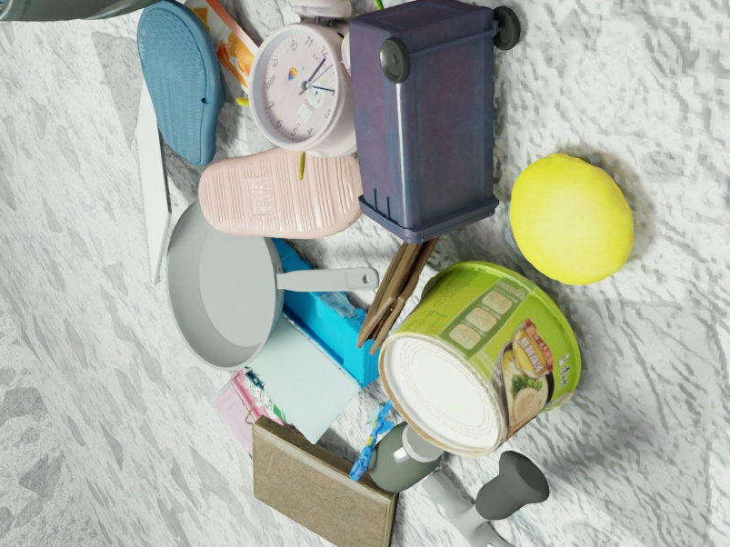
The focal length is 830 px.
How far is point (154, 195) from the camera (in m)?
1.052
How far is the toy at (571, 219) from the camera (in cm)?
57.1
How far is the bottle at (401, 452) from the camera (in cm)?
87.9
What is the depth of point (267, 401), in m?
1.075
